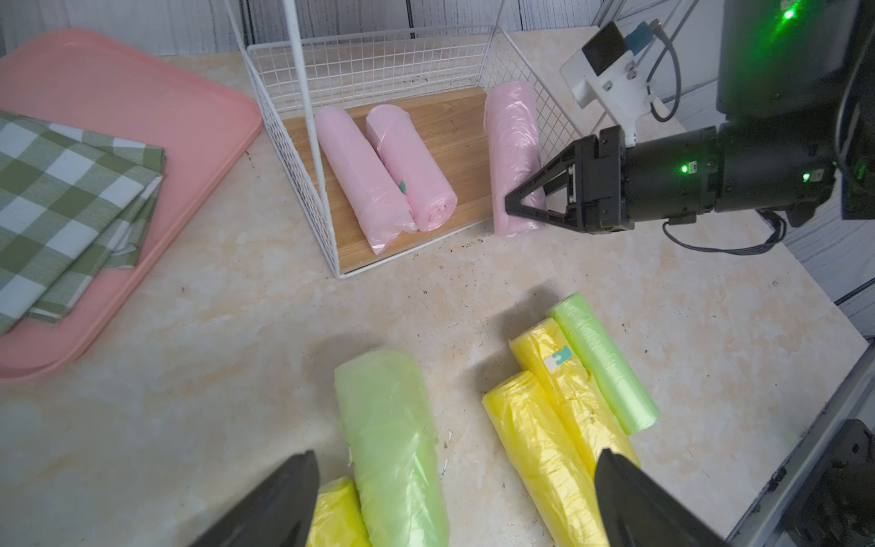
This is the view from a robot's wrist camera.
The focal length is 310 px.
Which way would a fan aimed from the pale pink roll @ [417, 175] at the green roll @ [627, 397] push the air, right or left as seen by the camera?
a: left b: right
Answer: b
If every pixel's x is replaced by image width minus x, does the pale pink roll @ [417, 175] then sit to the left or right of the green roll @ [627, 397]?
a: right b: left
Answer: a
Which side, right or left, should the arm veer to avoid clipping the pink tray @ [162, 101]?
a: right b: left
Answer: a
